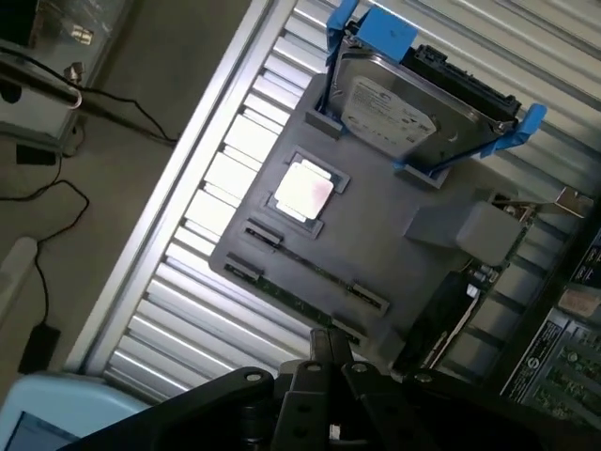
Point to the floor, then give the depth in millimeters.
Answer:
(57, 197), 1190 millimeters

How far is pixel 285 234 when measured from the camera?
33.7 cm

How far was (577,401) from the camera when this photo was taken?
0.28 meters

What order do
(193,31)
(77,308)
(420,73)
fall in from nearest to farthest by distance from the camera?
(420,73)
(193,31)
(77,308)

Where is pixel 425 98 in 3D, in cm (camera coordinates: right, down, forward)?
(6.7, -7.0, 19.7)

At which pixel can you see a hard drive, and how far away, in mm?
(412, 102), 209 mm

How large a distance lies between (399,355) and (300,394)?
0.765 ft

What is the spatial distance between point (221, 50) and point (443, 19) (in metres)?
0.95

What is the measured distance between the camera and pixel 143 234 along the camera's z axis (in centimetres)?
34.7

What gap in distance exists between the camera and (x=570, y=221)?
0.34 metres

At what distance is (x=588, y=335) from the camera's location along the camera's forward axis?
30.1cm

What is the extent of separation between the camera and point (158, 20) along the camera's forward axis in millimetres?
1139

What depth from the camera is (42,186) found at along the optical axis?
118.9cm

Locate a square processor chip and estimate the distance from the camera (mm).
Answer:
(304,191), 322 mm

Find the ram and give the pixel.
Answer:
[298, 295]

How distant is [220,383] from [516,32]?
1.282ft

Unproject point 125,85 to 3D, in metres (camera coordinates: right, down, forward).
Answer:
(-0.549, -0.456, 1.154)

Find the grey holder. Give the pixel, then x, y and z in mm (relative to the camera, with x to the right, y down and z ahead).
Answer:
[377, 235], at (70, 5, 337)

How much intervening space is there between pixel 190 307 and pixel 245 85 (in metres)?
0.21

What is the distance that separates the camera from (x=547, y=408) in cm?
30.1

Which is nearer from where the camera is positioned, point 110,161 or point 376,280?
point 376,280
